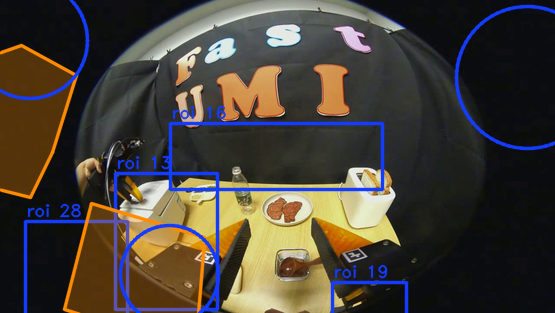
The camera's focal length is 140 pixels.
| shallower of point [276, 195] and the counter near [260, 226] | the counter near [260, 226] |
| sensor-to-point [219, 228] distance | 0.436 m |
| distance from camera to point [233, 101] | 0.650 m |
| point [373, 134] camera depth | 0.593 m |
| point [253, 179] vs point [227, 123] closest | point [227, 123] |
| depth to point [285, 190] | 0.672 m |
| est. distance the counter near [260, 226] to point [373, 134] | 0.715 m |
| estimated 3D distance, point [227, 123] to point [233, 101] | 0.141 m |
